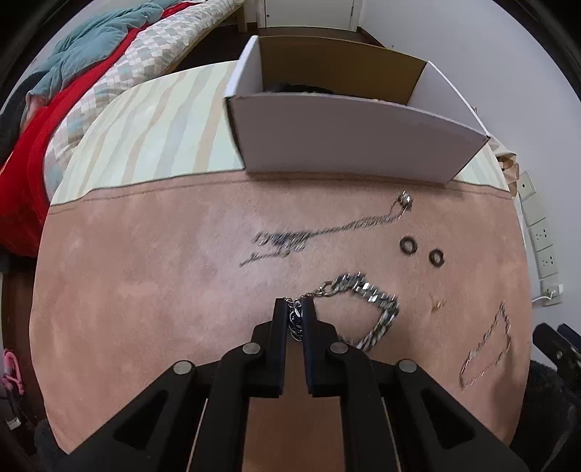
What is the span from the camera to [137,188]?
0.161 meters

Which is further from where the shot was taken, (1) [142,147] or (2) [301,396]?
(1) [142,147]

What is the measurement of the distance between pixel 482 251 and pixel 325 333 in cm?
18.2

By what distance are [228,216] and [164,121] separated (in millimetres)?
158

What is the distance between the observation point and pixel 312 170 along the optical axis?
0.554 ft

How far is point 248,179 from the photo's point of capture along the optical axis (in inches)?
6.49

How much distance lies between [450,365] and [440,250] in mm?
94

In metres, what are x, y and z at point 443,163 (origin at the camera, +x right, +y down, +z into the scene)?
(0.130, -0.071, 0.148)

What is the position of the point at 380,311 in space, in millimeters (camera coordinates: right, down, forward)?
(59, 43, 136)

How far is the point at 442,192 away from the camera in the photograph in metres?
0.170

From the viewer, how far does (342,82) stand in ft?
0.616

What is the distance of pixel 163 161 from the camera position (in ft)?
0.558

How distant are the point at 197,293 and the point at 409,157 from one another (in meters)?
0.186

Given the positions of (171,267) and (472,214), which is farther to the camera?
(472,214)

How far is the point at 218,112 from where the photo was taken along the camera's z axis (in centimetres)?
19.2

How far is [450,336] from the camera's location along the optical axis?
13.0 centimetres

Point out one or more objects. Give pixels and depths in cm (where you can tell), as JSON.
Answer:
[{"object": "thin crystal chain", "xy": [487, 348]}, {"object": "chunky silver chain bracelet", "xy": [367, 290]}, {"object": "open white cardboard box", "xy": [349, 141], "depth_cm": 14.0}, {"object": "pink cloth", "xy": [145, 290], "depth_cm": 13.4}, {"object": "thin dark necklace", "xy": [327, 230]}]

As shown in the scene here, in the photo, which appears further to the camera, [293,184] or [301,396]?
[293,184]
